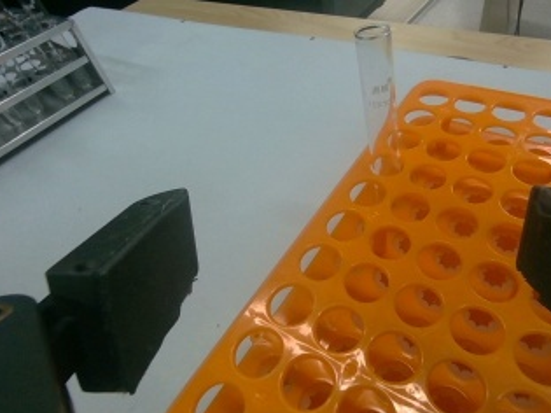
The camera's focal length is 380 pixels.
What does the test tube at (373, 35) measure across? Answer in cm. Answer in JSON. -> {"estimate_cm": 1.4}
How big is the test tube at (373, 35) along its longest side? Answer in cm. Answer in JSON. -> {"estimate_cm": 6.1}
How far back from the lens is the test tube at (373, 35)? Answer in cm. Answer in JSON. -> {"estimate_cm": 15.3}
